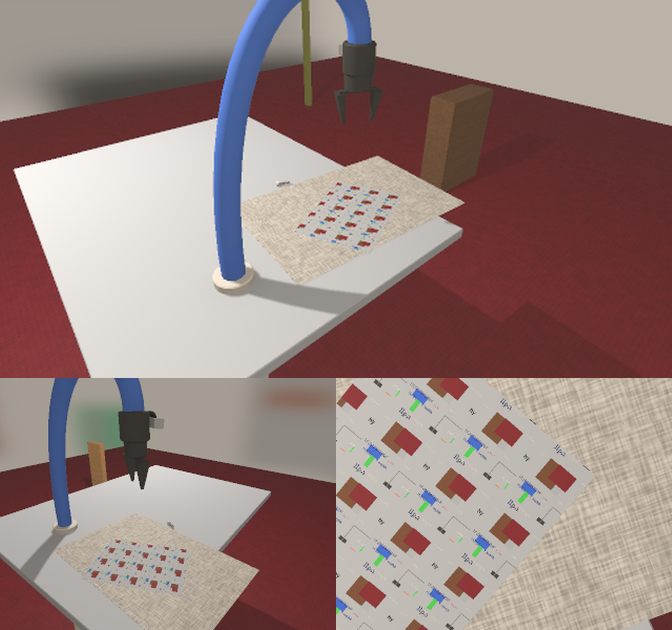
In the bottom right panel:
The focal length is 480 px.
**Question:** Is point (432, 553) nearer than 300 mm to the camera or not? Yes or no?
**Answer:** No

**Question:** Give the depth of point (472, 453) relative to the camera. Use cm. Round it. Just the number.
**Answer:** 42

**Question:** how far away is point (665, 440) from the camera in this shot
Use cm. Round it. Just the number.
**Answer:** 46

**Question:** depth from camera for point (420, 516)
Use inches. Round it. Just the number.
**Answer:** 16

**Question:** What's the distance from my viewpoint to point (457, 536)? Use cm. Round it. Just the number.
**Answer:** 42

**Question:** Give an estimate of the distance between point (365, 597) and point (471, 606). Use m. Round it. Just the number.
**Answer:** 0.09

